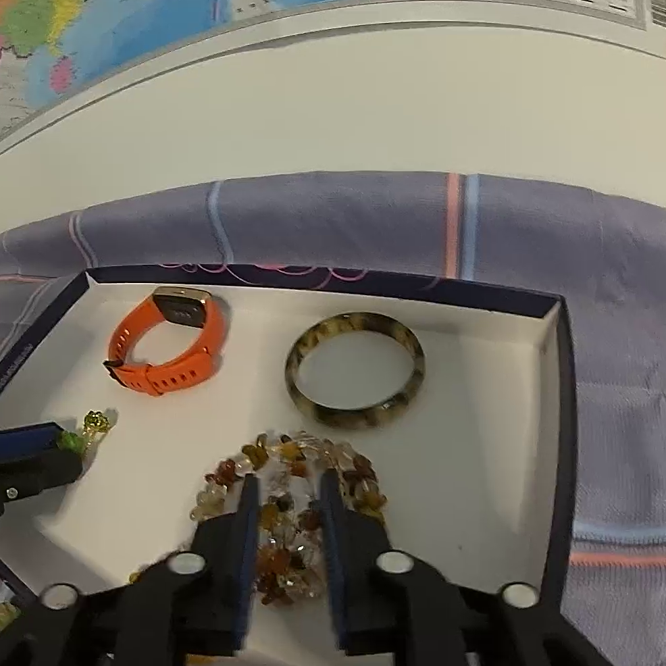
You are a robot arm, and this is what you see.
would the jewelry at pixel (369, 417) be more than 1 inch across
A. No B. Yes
B
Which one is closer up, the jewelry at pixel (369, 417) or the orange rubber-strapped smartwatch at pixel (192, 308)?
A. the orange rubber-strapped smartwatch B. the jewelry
B
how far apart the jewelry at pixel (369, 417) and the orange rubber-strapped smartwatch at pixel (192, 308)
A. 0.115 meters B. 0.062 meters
A
